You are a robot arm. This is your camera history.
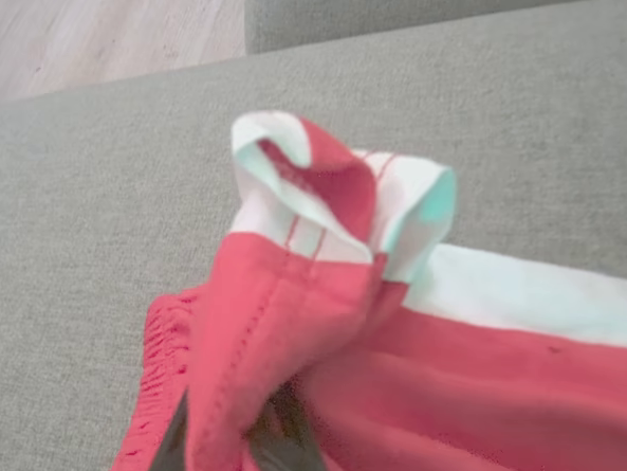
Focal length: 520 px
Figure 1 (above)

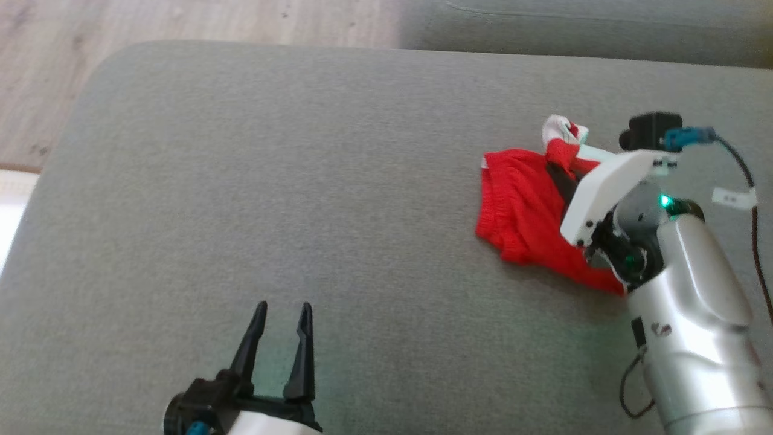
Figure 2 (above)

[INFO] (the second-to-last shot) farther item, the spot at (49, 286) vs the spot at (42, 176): spot at (42, 176)
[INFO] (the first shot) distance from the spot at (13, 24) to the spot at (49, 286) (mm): 1340
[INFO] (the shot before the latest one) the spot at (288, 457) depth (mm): 72
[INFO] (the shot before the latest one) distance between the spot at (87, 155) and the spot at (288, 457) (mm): 262
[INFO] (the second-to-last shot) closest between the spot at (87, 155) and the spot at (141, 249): spot at (141, 249)
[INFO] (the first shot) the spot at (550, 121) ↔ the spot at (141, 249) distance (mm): 170
